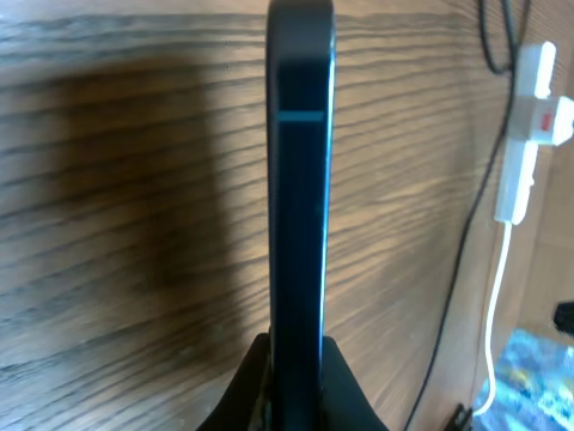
Input: Depth estimate for the surface at (523,292), please.
[1] 170.6cm
[2] 81.2cm
Output: [2]
Input: Tell me how far into the scene the surface at (397,36) sits, measured from the camera.
[1] 21.8cm
[2] 37.6cm
Output: [1]
Input: I'm wondering how far the surface at (107,180) is from the surface at (523,292).
[1] 19.2cm
[2] 91.2cm
[3] 54.2cm
[4] 32.3cm
Output: [2]
Input: Length of the straight line joining the surface at (166,30) and the surface at (257,178)?
[1] 63.1cm
[2] 6.3cm
[3] 13.6cm
[4] 29.3cm
Output: [2]
Input: What's nearer the camera in this picture, the surface at (257,178) or the surface at (166,30)?
[1] the surface at (166,30)
[2] the surface at (257,178)
Output: [1]
